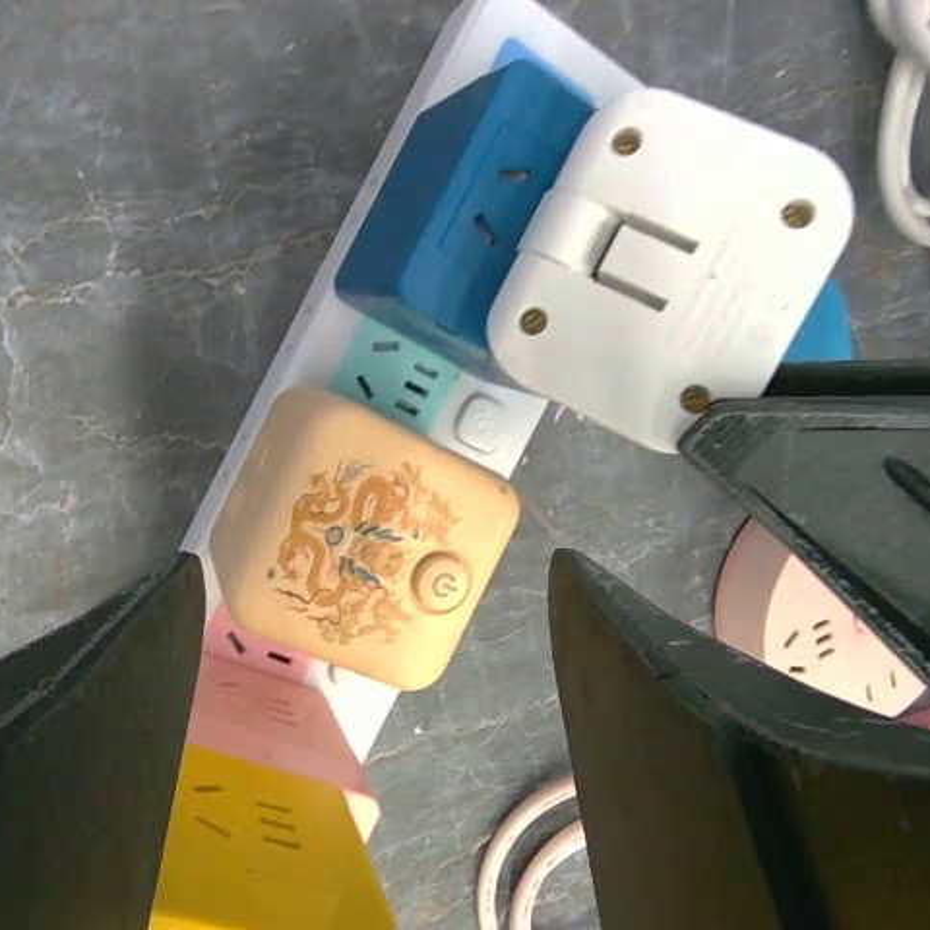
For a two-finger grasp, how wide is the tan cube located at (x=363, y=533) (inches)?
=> It's about 2.5 inches across.
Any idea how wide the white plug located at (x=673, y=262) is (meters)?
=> Best guess: 0.056 meters.
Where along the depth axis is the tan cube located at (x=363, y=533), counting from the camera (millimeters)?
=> Roughly 186 millimeters.
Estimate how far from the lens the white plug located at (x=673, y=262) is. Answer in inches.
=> The white plug located at (x=673, y=262) sits about 6.5 inches away.
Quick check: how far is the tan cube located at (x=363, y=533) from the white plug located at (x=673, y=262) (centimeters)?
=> Just about 8.5 centimeters.
